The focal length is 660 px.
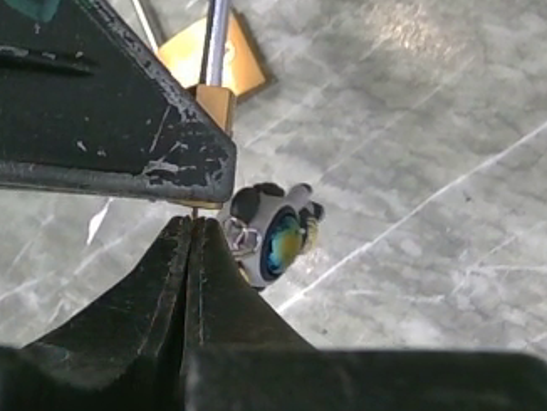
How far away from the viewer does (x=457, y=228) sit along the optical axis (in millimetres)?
310

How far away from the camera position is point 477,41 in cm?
30.1

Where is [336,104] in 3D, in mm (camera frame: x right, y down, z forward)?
(30, -50, 325)

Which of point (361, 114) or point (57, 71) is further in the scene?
point (361, 114)

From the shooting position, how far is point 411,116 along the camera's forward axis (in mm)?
313

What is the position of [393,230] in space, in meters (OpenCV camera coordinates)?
(0.056, 0.011, 0.321)

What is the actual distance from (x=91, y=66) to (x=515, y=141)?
225mm

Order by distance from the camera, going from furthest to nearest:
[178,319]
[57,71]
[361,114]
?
[361,114]
[57,71]
[178,319]

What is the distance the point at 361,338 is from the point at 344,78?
126mm

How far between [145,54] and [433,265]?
220 millimetres

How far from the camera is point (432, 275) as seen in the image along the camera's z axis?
316mm

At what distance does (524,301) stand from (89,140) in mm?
236

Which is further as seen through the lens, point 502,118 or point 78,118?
point 502,118

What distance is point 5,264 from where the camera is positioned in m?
0.41

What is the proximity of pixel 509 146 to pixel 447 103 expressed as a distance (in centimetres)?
3.3

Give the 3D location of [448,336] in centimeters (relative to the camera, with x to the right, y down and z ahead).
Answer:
(8.0, 5.9, 31.5)

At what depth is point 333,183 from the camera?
0.33 metres

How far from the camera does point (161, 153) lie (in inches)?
5.08

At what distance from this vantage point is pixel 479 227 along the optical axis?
0.31 metres

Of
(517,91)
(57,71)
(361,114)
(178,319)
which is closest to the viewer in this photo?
(178,319)

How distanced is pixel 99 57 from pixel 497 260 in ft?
0.76

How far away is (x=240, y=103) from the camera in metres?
0.34

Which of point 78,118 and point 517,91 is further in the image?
point 517,91
